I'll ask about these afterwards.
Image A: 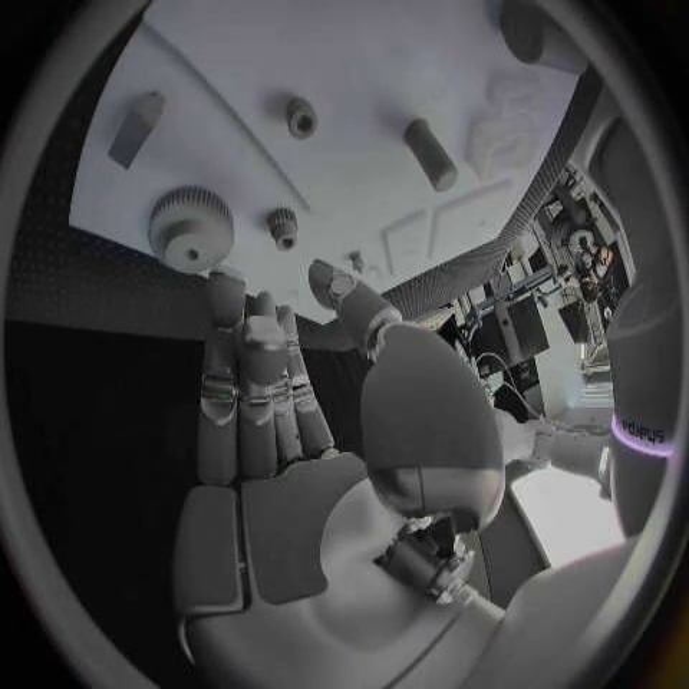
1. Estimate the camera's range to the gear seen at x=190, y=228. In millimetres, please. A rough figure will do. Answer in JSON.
{"answer_mm": 88}
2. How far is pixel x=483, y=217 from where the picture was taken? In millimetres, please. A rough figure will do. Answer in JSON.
{"answer_mm": 203}
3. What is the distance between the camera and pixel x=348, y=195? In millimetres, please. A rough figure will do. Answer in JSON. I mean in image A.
{"answer_mm": 126}
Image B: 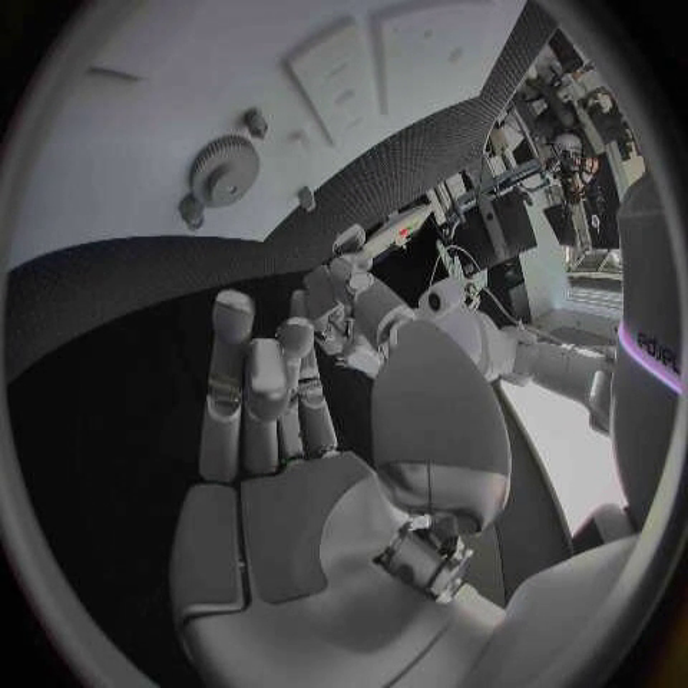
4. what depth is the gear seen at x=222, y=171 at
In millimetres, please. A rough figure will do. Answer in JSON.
{"answer_mm": 108}
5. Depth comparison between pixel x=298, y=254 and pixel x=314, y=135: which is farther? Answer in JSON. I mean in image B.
{"answer": "pixel x=298, y=254"}
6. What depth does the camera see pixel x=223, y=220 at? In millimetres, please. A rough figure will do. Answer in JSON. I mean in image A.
{"answer_mm": 101}
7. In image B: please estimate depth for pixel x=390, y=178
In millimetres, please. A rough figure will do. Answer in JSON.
{"answer_mm": 327}
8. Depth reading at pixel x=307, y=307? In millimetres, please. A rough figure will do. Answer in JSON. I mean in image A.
{"answer_mm": 300}
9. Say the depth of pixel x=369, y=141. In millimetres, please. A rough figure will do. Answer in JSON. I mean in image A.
{"answer_mm": 88}
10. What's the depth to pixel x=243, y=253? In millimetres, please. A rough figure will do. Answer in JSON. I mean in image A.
{"answer_mm": 152}
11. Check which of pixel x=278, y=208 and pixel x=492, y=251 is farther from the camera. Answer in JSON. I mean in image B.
{"answer": "pixel x=492, y=251"}
